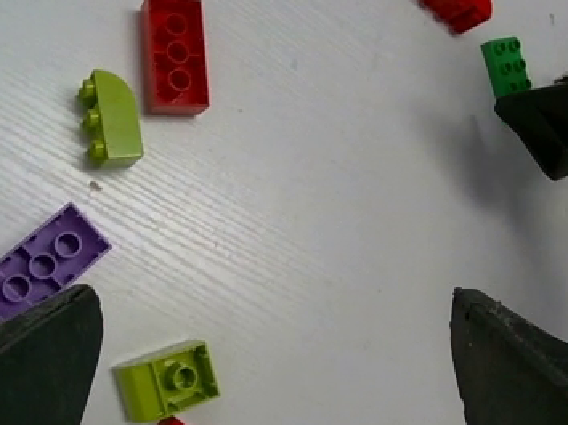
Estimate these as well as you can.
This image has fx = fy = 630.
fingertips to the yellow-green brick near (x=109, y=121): 21.1 centimeters
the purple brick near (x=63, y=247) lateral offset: Left by 11.5 centimeters
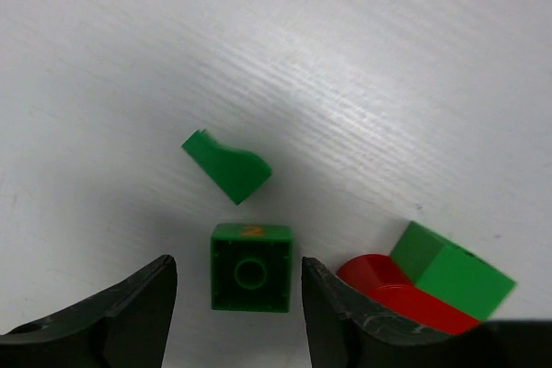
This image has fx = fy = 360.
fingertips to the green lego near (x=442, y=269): 7.7 centimeters
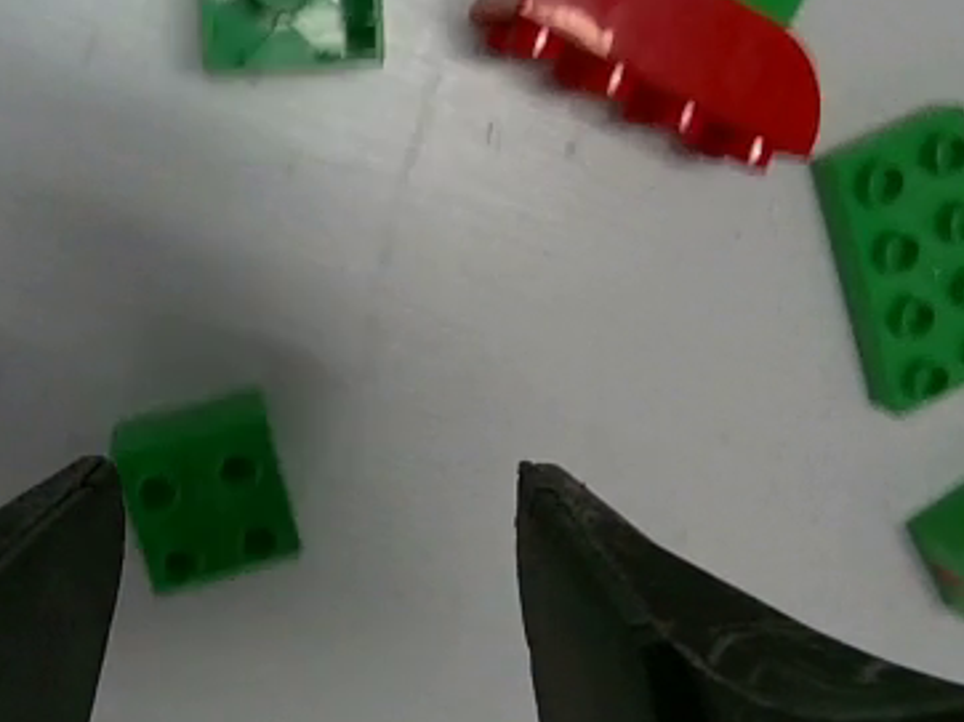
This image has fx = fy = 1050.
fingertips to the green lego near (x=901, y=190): 16.6 centimeters
